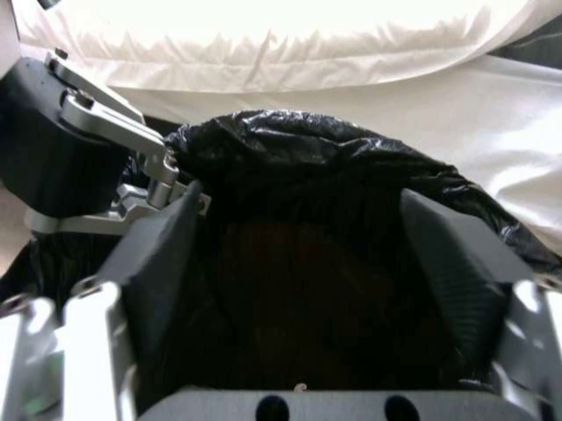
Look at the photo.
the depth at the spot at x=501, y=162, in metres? 0.480 metres
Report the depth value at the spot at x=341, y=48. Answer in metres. 0.473 metres
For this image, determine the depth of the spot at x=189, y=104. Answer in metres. 0.575 metres
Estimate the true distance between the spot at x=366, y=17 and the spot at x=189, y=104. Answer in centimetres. 35.4 centimetres
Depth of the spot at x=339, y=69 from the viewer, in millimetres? 484 millimetres
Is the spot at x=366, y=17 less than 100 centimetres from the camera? yes
